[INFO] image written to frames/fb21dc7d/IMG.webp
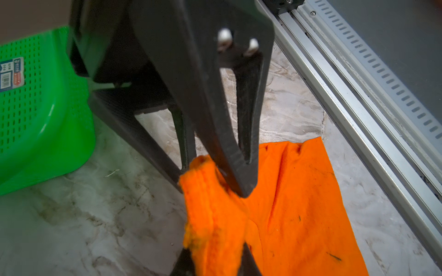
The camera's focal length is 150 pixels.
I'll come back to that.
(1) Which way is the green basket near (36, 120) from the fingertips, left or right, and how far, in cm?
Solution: From here, 14 cm left.
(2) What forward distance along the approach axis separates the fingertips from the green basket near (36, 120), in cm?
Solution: About 5 cm.
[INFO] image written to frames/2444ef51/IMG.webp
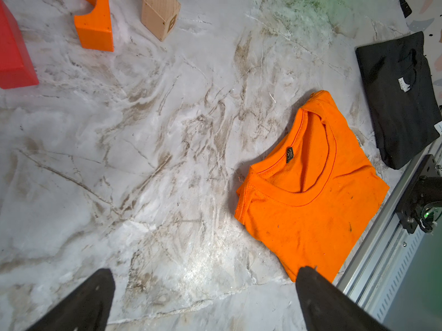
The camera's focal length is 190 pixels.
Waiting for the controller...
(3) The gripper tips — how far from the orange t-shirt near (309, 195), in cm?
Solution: Something like 25 cm.
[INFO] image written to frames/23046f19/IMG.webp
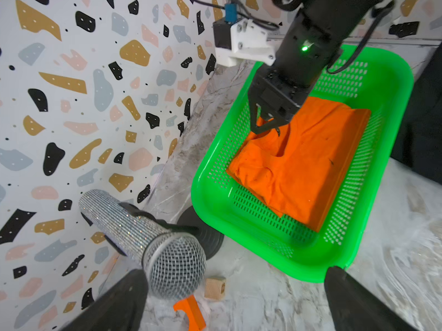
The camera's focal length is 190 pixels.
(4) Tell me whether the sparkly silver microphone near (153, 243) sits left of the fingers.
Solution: Yes
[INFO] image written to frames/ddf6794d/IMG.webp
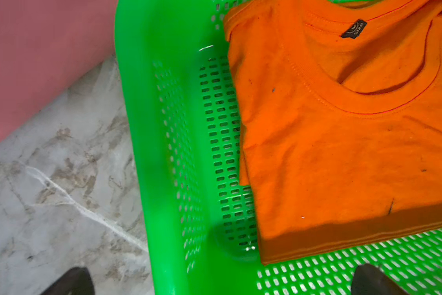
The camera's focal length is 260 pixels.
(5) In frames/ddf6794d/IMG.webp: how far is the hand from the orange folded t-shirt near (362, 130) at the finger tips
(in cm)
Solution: roughly 19 cm
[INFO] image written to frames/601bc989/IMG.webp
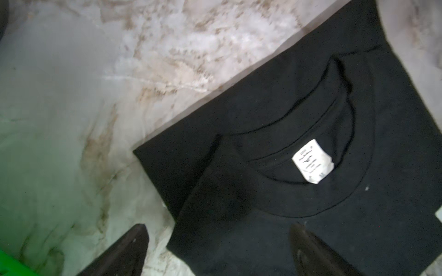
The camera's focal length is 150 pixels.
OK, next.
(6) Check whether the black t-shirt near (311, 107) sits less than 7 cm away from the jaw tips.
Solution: No
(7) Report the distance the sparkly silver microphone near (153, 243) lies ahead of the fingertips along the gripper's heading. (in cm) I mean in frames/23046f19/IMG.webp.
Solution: About 6 cm along the axis.
